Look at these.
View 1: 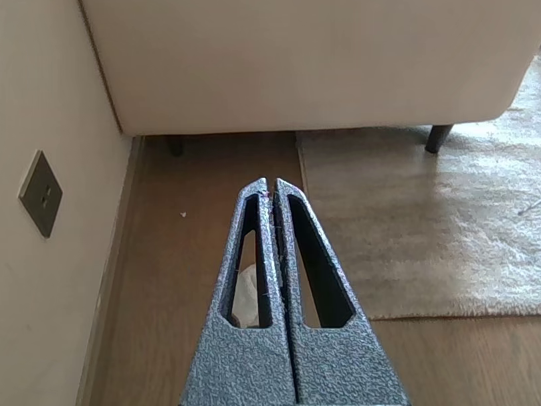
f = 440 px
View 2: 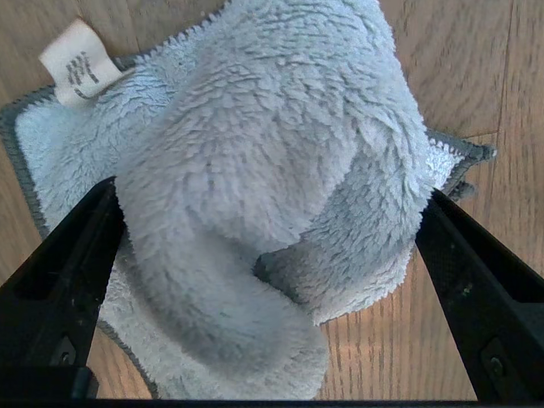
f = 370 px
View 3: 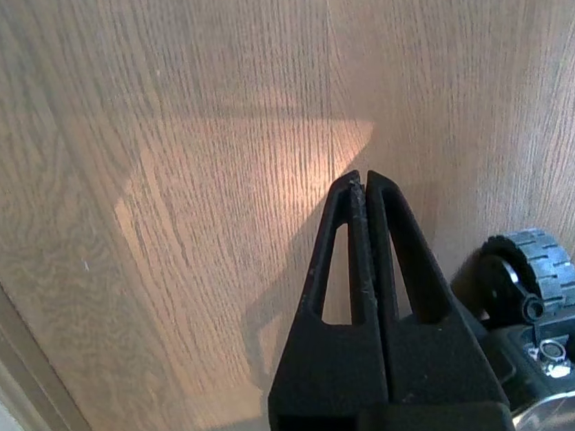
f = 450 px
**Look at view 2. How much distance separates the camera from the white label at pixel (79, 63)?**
approximately 10.8 centimeters

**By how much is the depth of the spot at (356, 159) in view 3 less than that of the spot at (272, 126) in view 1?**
46.9 centimeters

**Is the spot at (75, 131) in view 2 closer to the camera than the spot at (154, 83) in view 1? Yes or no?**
yes

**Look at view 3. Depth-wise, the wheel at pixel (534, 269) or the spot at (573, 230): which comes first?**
the wheel at pixel (534, 269)

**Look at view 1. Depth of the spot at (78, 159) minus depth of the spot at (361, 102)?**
approximately -23.8 centimeters

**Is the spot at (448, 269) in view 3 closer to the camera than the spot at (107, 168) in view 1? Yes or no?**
yes

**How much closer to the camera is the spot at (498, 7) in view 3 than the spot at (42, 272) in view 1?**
12.1 centimeters

